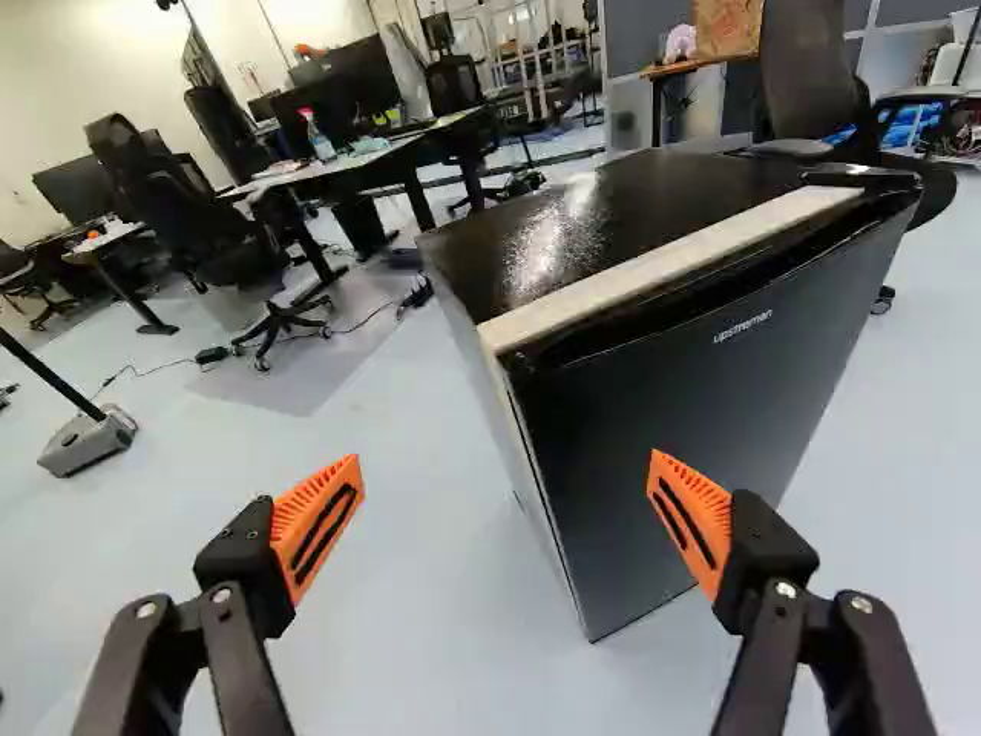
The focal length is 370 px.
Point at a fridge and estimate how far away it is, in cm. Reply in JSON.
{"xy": [690, 422], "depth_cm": 42.3}
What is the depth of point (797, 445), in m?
0.592
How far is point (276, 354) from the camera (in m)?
2.268
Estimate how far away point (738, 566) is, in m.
0.112
